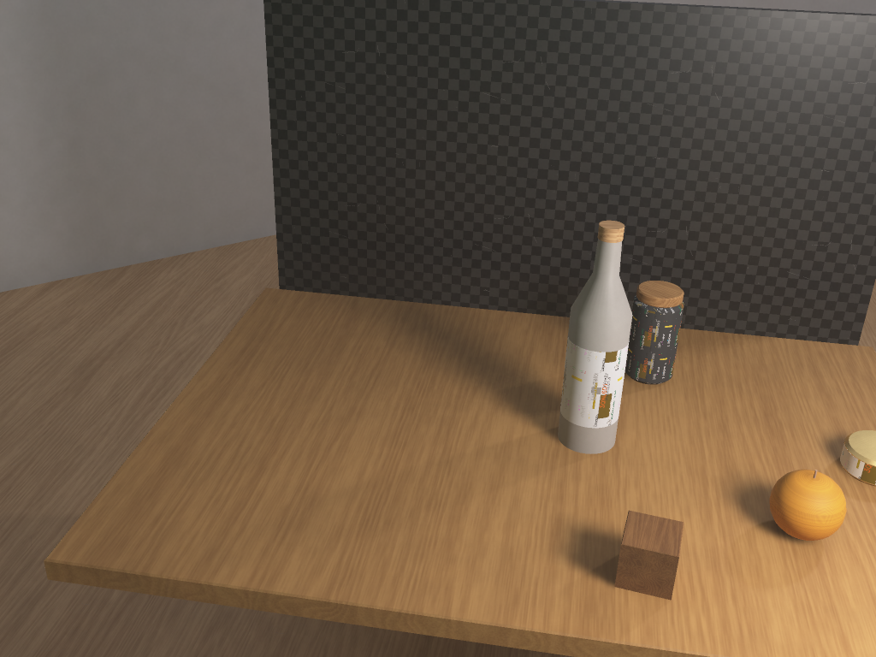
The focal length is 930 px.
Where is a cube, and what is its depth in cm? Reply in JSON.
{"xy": [649, 554], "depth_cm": 95.2}
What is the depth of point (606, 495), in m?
1.13
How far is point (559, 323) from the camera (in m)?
1.54
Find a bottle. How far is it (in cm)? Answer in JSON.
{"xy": [596, 352], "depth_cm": 113.6}
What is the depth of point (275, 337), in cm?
146.7
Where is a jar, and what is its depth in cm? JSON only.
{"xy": [654, 332], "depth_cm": 132.3}
